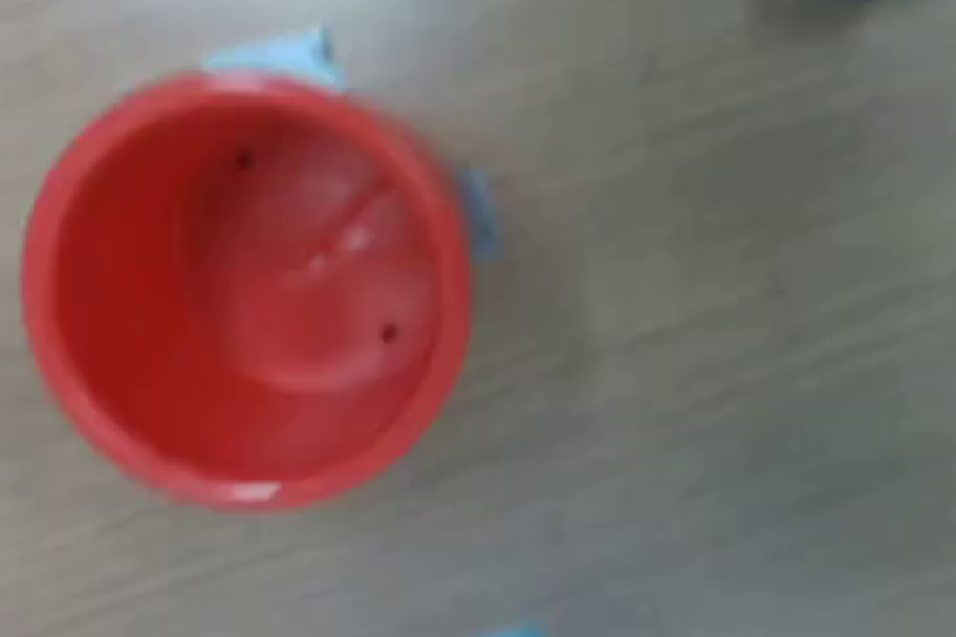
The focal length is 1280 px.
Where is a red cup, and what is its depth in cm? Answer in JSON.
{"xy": [248, 265], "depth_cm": 34.5}
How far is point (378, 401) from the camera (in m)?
0.332
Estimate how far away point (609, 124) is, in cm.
34.6
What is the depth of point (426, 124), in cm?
34.5
